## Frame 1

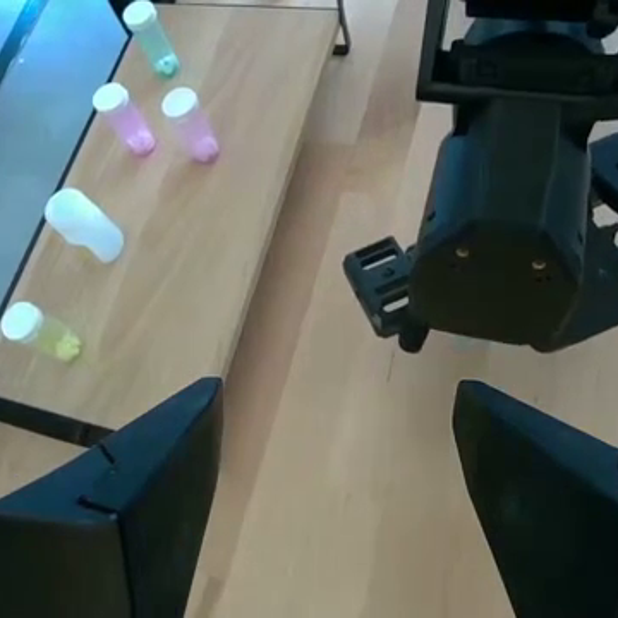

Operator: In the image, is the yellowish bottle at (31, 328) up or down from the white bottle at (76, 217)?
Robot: down
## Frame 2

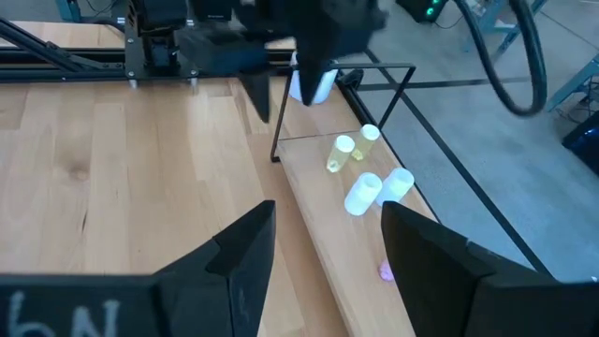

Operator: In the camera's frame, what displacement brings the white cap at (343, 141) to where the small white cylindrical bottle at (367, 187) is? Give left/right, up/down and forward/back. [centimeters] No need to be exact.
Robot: right by 2, down by 6 and back by 4
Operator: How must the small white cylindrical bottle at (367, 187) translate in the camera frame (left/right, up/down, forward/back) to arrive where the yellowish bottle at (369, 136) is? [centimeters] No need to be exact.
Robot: right by 2, up by 7 and forward by 7
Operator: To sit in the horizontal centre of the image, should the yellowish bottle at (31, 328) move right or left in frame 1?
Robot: right
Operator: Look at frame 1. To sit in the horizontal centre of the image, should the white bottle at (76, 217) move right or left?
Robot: right
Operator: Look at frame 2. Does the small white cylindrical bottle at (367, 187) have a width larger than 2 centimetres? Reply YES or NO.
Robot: YES.
